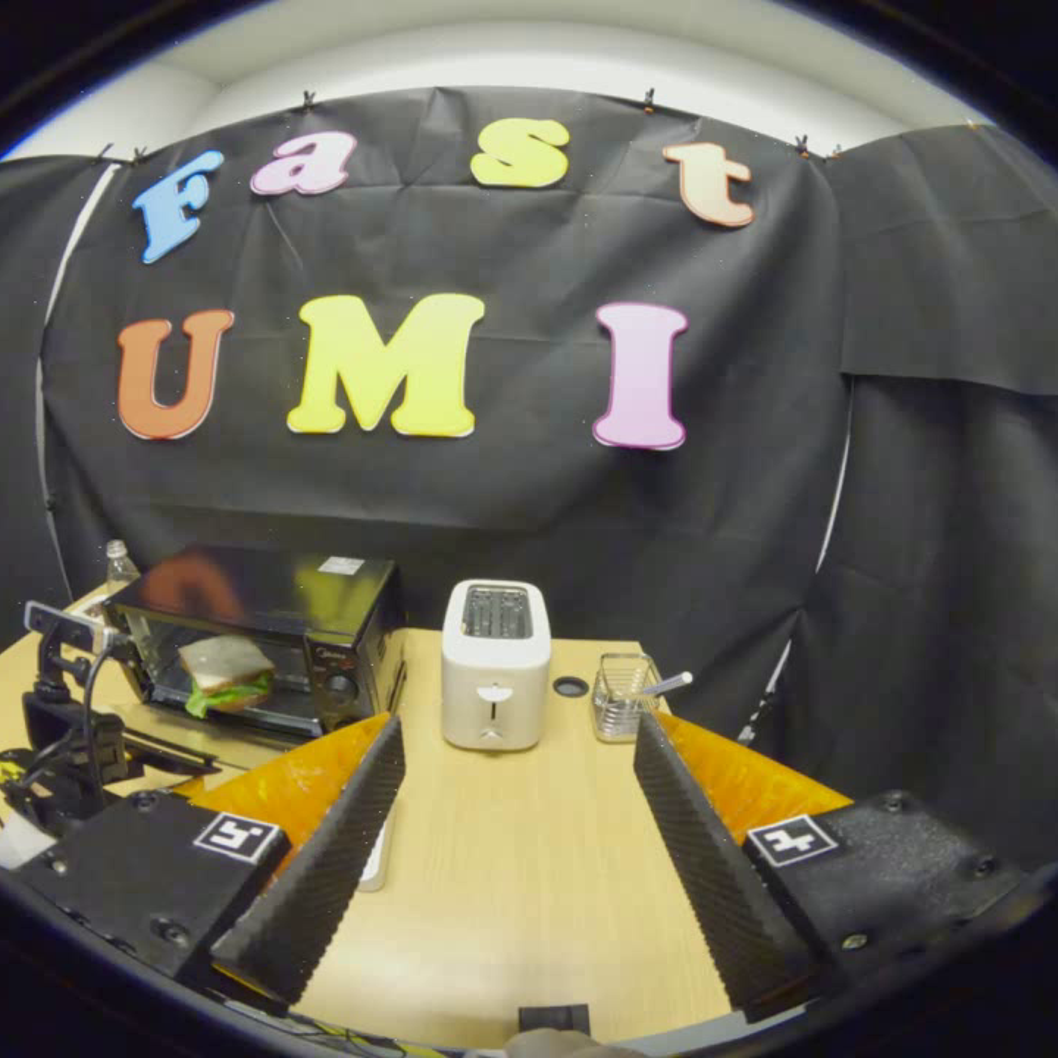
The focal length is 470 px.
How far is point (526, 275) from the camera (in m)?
0.73
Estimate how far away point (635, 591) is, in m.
0.89
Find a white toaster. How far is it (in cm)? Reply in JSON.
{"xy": [492, 614], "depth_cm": 60.0}
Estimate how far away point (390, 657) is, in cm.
56.4
